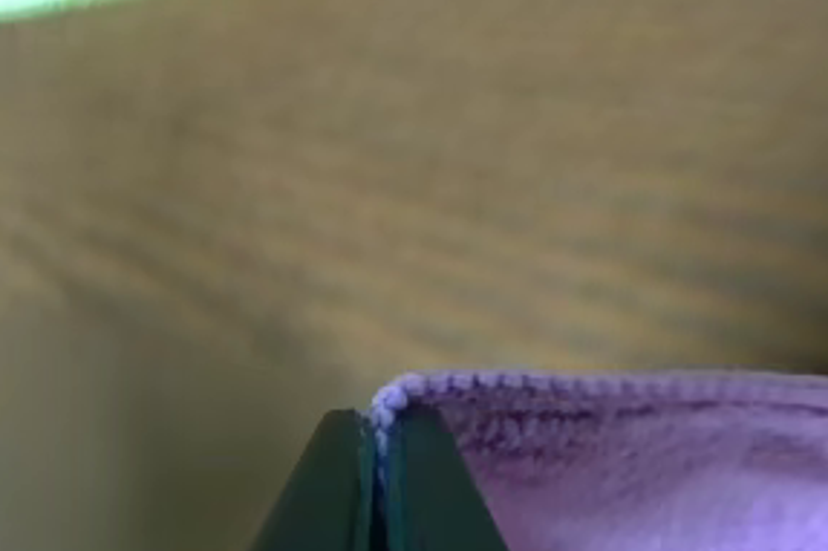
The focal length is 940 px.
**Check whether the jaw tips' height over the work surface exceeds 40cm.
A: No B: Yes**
A

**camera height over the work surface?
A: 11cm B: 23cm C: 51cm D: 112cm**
B

